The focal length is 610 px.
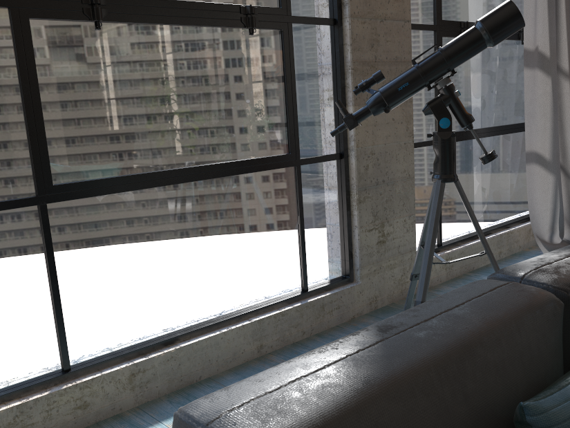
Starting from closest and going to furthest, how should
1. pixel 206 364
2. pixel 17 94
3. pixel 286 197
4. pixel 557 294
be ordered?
pixel 557 294
pixel 17 94
pixel 206 364
pixel 286 197

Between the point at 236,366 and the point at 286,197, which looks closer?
the point at 236,366

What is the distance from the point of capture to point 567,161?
12.8 ft

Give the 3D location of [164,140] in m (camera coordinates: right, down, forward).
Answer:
(-0.46, -0.28, 2.36)

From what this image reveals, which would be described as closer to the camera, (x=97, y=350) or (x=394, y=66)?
(x=97, y=350)

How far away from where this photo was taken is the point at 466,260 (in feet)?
12.1

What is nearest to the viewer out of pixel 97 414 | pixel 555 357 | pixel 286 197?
pixel 555 357

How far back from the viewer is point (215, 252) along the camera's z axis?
8.39 feet

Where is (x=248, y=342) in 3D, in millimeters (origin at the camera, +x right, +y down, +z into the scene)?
(-157, 552, 2624)

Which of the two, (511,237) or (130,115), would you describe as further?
(511,237)

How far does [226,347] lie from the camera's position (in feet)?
8.36

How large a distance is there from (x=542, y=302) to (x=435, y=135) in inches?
52.0

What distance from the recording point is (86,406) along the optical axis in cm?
217

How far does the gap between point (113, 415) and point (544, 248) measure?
2.89 meters

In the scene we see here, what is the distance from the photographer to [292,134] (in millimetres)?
2764

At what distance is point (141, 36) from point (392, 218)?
1.57 m

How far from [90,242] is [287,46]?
3.93 ft

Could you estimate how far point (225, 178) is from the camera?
2.56 m

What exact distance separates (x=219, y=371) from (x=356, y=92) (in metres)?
1.28

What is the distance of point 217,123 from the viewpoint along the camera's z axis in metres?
2.51

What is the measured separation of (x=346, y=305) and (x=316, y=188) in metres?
0.60

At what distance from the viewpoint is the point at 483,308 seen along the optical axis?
111cm

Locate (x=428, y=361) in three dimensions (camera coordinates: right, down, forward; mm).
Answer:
(219, 226, 927)
